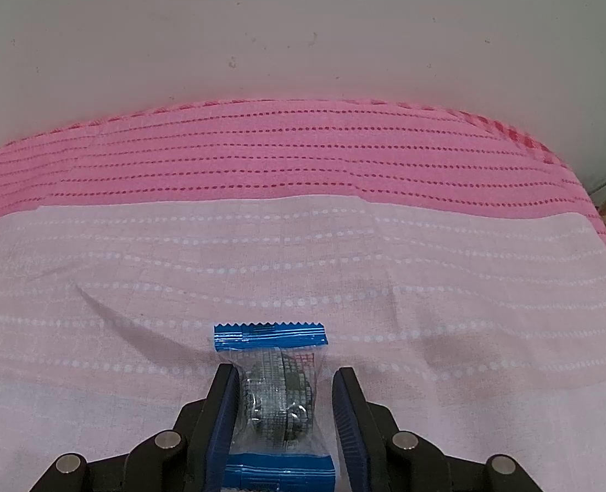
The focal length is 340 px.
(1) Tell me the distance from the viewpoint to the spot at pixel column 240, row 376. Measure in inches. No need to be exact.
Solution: 5 in
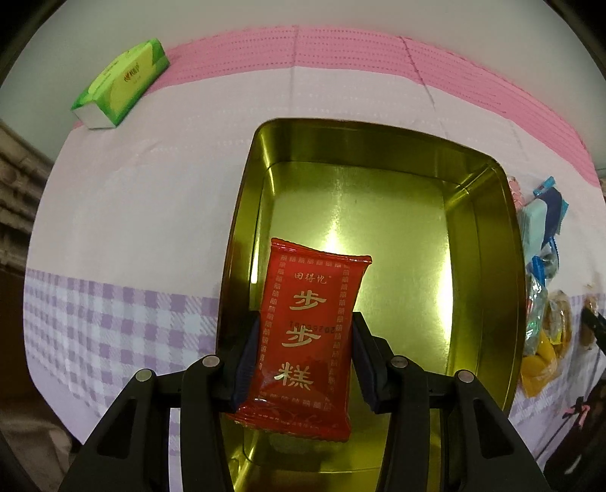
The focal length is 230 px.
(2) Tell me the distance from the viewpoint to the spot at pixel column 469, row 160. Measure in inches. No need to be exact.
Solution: 5 in
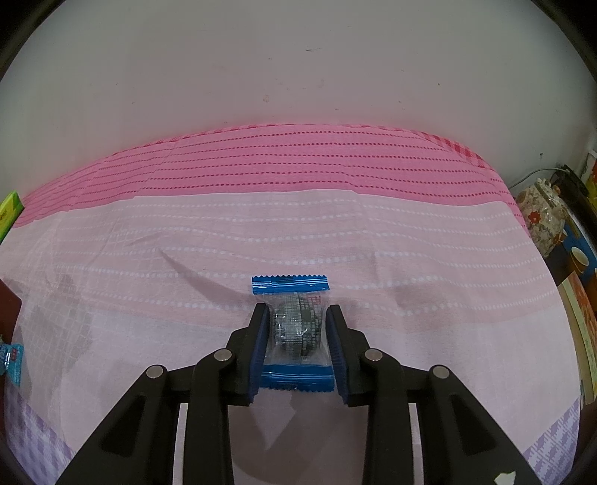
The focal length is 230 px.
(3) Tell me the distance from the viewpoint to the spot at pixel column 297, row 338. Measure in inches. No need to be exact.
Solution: 4 in
